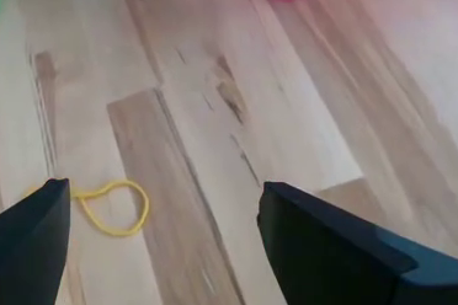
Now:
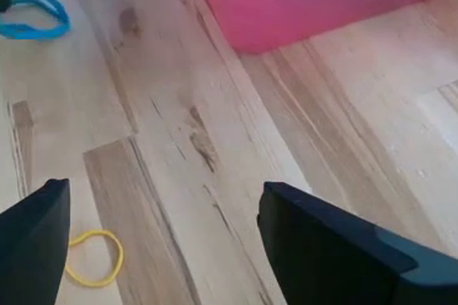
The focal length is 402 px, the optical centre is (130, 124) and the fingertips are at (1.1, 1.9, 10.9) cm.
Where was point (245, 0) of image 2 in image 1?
out of view
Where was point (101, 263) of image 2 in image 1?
[126, 213]
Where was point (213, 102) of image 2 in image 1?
[242, 52]
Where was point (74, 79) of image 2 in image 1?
[97, 29]
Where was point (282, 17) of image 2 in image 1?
out of view
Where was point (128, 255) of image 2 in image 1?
[153, 205]
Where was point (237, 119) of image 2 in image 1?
[267, 69]
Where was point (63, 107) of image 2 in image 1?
[86, 58]
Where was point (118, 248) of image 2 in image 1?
[144, 198]
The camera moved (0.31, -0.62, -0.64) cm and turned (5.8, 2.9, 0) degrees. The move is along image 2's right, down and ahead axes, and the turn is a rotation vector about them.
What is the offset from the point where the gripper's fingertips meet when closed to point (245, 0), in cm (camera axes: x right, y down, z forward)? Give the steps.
In image 1: out of view, so can't triangulate
Depth by eye: about 24.3 cm
Right of the camera = (x - centre x) * depth / focal length = (245 - 130) * 24.3 / 402 = 7.0 cm
Down from the camera = (y - centre y) * depth / focal length = (0 - 124) * 24.3 / 402 = -7.5 cm
Offset = (right, down, depth) - fingertips = (7.0, -7.5, 24.3) - (1.1, 1.9, 10.9) = (5.9, -9.4, 13.4) cm
Would the fingertips close on that exact spot? no
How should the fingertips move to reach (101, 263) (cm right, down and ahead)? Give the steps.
In image 1: (126, 213)
Lens distortion: small
Without the rotation = (126, 213) rotated by (-5.8, -2.9, 0) degrees = (105, 257)
Disparity in y = 257 - 263 = -6 px, too small to triangulate
Depth by eye: about 24.9 cm
Right of the camera = (x - centre x) * depth / focal length = (101 - 130) * 24.9 / 402 = -1.8 cm
Down from the camera = (y - centre y) * depth / focal length = (263 - 124) * 24.9 / 402 = 8.6 cm
Offset = (right, down, depth) - fingertips = (-1.8, 8.6, 24.9) - (1.1, 1.9, 10.9) = (-2.9, 6.7, 14.0) cm
Would the fingertips close on that exact spot? no
